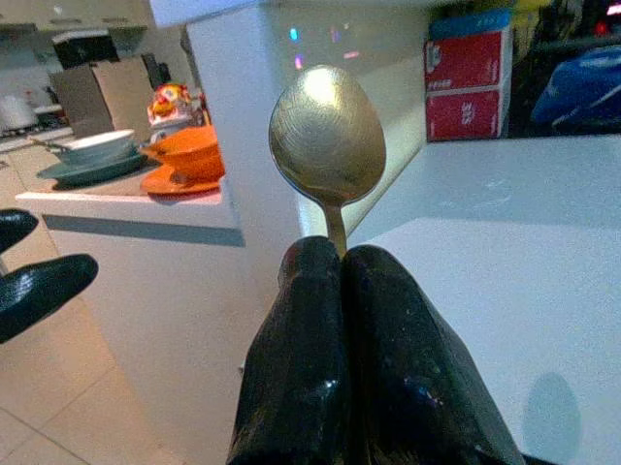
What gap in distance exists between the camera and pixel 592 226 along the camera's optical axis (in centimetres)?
40.1

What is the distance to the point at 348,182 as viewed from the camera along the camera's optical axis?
0.415ft

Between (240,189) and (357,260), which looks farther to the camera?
(240,189)

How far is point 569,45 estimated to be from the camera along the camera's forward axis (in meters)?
0.924

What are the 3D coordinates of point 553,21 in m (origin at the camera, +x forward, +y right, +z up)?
(0.985, 0.613, 0.522)

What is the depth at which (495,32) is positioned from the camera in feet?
2.243

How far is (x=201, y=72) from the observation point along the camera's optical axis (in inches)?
15.53

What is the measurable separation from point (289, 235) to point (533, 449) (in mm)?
289

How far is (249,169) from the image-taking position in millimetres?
420

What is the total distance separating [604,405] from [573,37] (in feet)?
3.561

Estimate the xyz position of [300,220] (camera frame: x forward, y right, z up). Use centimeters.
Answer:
(42.1, -1.1, 0.9)

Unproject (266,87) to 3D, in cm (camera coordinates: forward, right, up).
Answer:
(36.3, -4.1, 13.1)

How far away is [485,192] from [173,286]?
495mm

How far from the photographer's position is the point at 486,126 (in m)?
0.753

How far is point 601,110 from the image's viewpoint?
2.282 ft

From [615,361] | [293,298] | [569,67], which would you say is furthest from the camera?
[569,67]

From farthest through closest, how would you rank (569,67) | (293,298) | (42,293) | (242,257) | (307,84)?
(569,67) > (242,257) > (42,293) > (307,84) > (293,298)

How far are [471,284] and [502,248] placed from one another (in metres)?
0.073

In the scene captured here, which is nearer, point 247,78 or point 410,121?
point 247,78

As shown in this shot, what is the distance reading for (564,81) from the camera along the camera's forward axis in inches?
28.08

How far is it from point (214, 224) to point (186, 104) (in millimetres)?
566

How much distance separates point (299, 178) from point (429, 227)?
36.9 cm

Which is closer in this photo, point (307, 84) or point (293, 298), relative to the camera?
point (293, 298)
